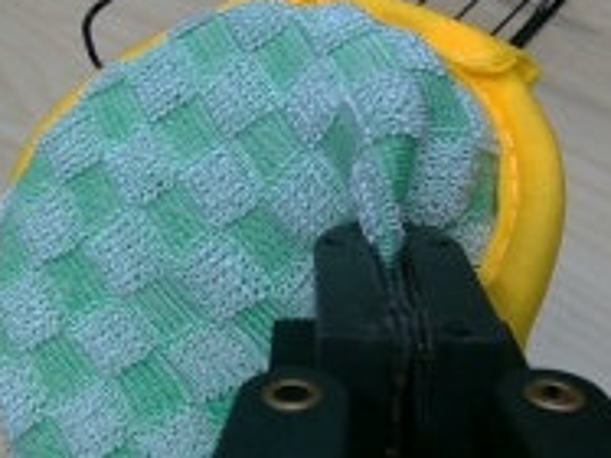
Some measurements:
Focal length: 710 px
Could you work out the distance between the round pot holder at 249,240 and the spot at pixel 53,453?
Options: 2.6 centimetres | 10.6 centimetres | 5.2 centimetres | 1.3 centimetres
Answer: 5.2 centimetres
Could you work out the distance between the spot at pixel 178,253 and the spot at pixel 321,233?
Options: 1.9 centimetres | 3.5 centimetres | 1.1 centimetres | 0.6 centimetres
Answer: 3.5 centimetres
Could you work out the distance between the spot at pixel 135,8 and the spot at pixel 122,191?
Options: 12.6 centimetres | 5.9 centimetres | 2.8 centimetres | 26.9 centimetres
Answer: 26.9 centimetres
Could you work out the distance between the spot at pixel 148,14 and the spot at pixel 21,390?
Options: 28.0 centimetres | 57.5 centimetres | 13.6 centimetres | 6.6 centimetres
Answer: 28.0 centimetres
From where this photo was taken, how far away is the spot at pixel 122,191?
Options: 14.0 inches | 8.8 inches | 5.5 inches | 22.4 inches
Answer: 5.5 inches
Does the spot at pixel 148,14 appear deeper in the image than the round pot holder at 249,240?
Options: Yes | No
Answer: Yes
